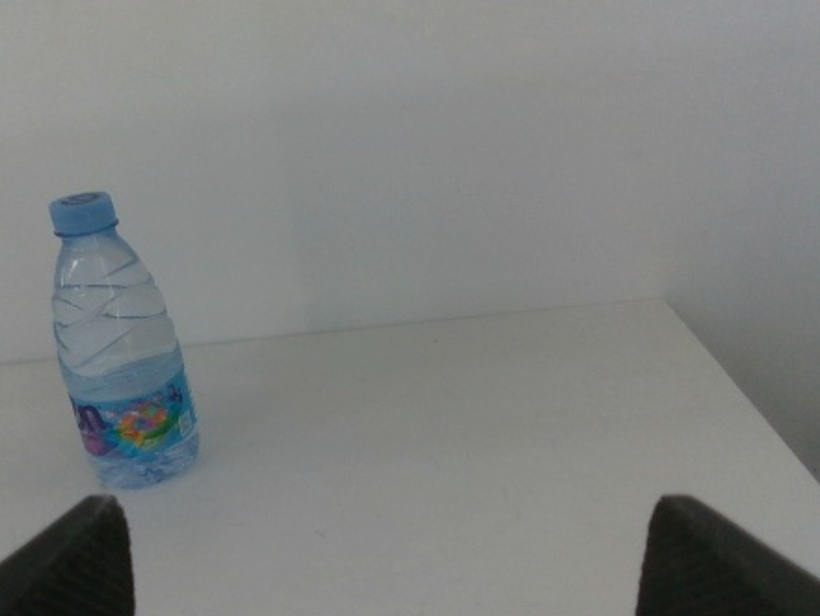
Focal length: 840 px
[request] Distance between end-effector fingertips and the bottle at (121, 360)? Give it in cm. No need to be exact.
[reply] 35 cm
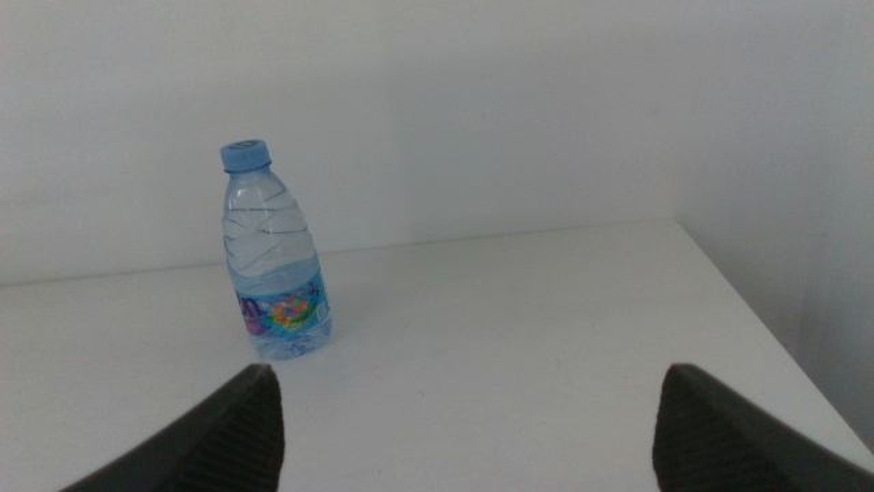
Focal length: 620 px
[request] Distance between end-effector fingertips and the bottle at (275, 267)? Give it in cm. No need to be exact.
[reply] 35 cm
